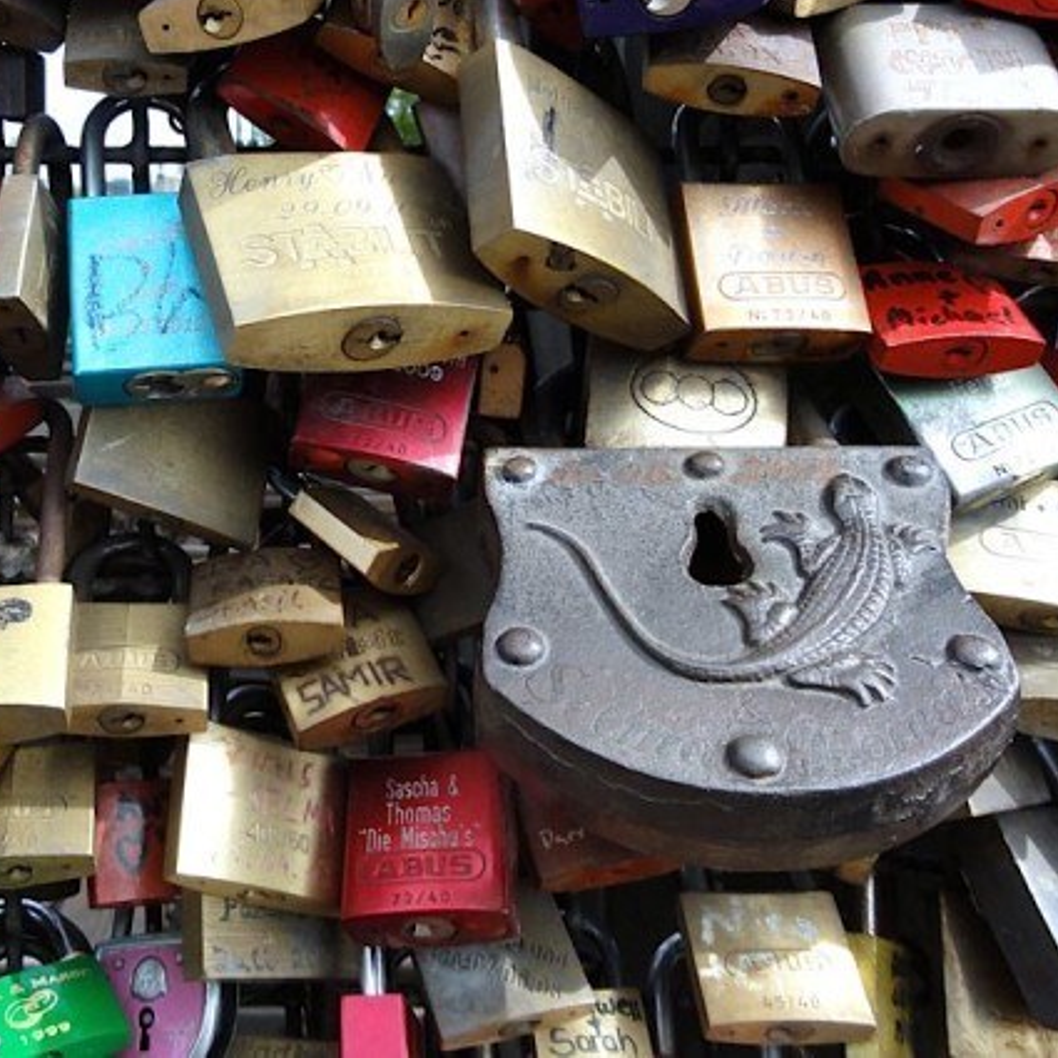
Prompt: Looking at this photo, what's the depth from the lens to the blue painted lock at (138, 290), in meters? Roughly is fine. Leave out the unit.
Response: 0.55

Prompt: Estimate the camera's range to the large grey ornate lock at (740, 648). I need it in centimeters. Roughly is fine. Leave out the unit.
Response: 51

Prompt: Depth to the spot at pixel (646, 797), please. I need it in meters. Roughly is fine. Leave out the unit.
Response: 0.49

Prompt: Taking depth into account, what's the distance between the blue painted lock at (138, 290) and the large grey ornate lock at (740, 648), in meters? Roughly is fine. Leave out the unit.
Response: 0.15

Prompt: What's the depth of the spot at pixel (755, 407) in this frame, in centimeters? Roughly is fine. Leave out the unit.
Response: 56

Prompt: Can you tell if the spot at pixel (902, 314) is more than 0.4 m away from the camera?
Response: Yes.

